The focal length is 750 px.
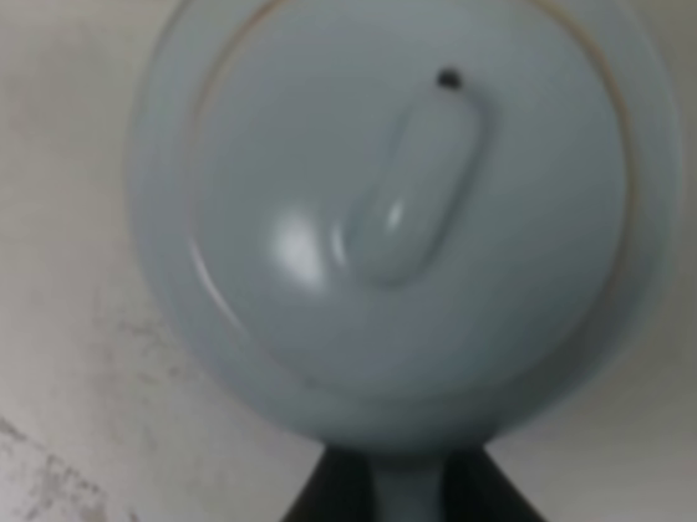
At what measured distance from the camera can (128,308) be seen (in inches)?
7.13

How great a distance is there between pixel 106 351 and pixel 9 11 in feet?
0.270

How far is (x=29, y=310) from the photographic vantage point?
0.179 meters

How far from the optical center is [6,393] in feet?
0.590

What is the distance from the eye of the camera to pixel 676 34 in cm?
19.0

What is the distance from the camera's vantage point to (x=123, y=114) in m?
0.180

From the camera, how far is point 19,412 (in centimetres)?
18.0

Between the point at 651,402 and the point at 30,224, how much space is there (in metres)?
0.159

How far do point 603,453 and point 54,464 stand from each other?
135mm

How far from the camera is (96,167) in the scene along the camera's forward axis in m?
0.180

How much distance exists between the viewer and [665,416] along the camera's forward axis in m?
0.192

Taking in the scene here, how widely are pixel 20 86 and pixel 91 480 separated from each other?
0.094m

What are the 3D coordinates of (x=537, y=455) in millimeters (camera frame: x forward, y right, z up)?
(190, 48, -49)

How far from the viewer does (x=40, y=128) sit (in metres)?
0.179

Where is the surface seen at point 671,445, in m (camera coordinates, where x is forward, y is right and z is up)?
(0.192, 0.083, -0.047)

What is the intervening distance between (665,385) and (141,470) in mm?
132

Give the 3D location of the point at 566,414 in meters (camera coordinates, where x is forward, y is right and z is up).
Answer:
(0.190, 0.055, -0.039)

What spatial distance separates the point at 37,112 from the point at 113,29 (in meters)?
0.026
